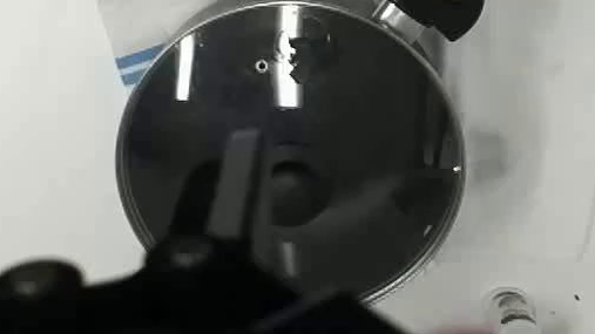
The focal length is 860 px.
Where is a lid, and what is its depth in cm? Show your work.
Position in the image: (289, 69)
Edge pixels: (134, 92), (461, 186)
Span in the image = √((461 - 134)² + (186 - 92)²) = 340 px
Physical span ≈ 24.5 cm
Distance from the camera = focal length × physical span / span in the image = 860 × 24.5 / 340 = 62.0 cm
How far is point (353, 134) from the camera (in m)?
0.620
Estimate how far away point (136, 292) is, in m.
0.113
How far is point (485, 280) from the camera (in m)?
0.780
